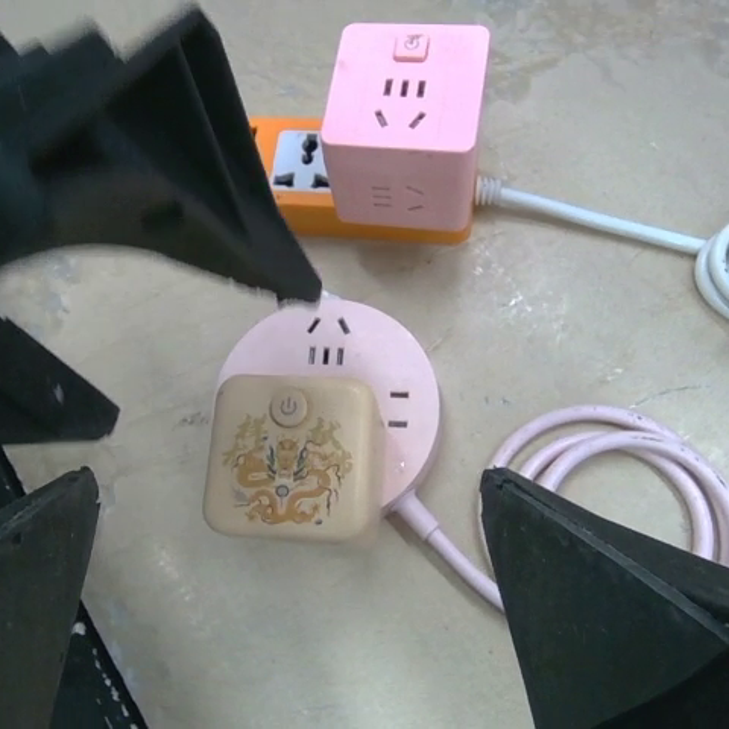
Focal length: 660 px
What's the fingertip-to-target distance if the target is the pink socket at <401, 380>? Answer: 0.145 meters
